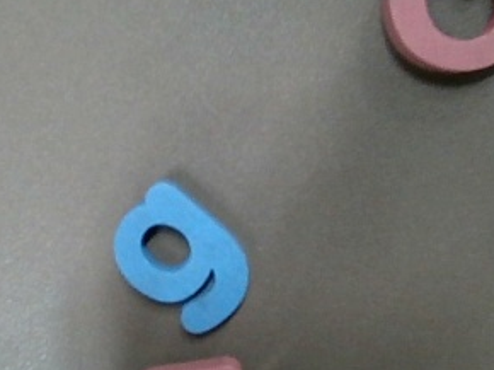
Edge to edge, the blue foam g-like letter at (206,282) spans 0.9 in.
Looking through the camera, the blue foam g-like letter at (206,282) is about 6.1 in away.
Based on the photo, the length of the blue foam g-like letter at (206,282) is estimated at 1.3 in.
